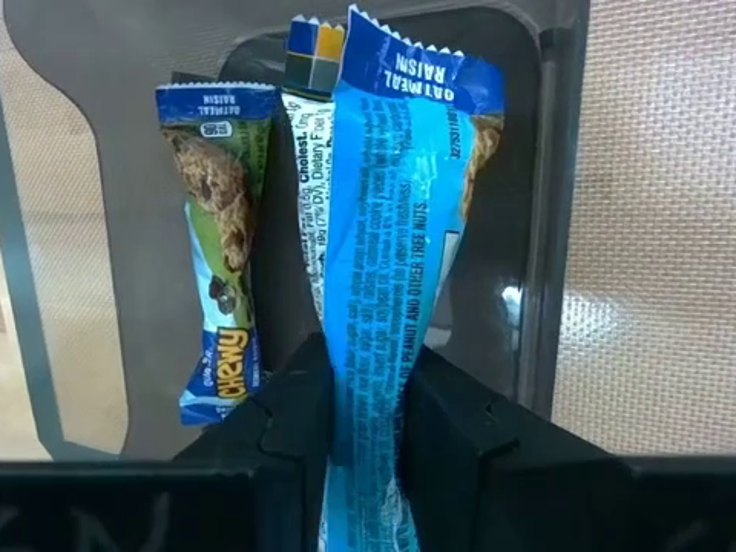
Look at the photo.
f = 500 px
### Of the blue bar @ (387, 276) and the oatmeal raisin bar @ (218, 261), which is a longer way from the camera?
the oatmeal raisin bar

### What depth does the camera see pixel (402, 100) at?
8.8 centimetres

### How far is the oatmeal raisin bar @ (218, 261) to pixel (114, 78)?
10.9 centimetres

### How far away does pixel (230, 246) sit from the point where this was shot?
17.5 centimetres

### what depth is pixel (531, 224) at
16.7 centimetres

### Which lies at a shorter distance from the camera: pixel (558, 94) or pixel (385, 416)?
pixel (385, 416)

### Quick one: depth of pixel (114, 78)?
21.3 centimetres

